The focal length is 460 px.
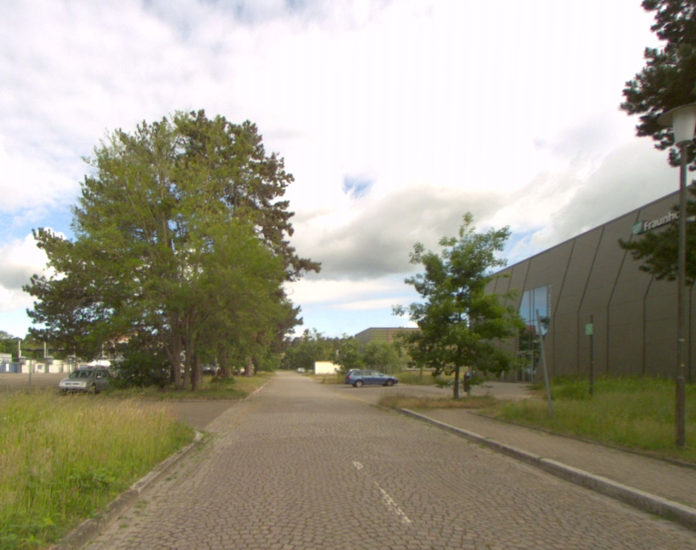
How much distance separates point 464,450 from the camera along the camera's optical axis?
9.74 m

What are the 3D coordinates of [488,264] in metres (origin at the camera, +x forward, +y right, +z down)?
(19.49, 5.24, -0.24)

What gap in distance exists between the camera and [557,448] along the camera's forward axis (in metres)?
9.43

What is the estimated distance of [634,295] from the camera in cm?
2852

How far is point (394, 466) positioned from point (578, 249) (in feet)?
99.6

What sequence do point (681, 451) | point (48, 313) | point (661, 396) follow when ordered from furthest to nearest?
point (48, 313), point (661, 396), point (681, 451)

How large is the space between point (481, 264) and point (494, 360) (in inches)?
149

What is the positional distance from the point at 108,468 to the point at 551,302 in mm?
35724

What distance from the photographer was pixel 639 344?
2757 cm

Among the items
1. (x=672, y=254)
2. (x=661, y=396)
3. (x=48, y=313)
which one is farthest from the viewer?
(x=48, y=313)

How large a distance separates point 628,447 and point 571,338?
26682 mm

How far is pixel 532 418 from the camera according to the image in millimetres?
12428

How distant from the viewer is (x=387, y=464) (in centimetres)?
771

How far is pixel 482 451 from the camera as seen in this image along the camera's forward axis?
960cm

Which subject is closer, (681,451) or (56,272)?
(681,451)

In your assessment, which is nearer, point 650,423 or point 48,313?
point 650,423

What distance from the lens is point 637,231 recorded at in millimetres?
28732

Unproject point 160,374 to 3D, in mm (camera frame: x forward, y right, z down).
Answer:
(22284, -9848, 5046)

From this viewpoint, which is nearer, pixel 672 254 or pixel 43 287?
pixel 672 254

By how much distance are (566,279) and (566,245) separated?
230 cm

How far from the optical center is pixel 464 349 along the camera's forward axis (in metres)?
17.3

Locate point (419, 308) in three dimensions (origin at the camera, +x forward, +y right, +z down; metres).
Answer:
(19.12, 2.68, 1.43)

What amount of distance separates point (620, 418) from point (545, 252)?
91.6 ft
